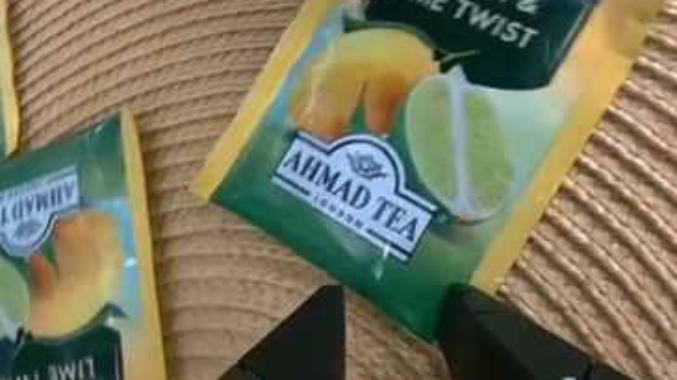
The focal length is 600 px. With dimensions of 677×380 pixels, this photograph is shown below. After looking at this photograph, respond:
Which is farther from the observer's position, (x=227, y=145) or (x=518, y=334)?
(x=227, y=145)

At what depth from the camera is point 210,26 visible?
128mm

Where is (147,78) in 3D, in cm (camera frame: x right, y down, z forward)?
(-4.0, -2.3, 13.1)

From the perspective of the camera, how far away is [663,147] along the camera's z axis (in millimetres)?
91

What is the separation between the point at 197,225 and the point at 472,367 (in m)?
0.058

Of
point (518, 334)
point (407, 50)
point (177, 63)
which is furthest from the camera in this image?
point (177, 63)

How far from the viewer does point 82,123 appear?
134 millimetres

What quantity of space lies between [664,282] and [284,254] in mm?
62

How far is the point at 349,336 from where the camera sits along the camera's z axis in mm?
101

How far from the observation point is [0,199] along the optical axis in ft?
0.437

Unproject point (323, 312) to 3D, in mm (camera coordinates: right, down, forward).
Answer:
(-2, 19, 93)

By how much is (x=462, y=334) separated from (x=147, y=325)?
0.059 m

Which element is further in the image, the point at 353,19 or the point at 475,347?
the point at 353,19

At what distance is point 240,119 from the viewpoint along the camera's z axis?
0.118 meters

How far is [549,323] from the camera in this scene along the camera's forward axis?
91 millimetres

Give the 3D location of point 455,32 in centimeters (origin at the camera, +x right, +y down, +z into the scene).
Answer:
(2.0, -2.7, 10.6)

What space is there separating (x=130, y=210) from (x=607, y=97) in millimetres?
89

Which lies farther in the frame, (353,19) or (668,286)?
(353,19)

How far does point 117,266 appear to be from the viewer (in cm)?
11.8

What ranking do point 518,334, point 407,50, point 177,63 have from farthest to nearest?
point 177,63 > point 407,50 > point 518,334

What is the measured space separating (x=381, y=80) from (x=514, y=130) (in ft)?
0.083

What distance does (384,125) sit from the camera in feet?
0.348
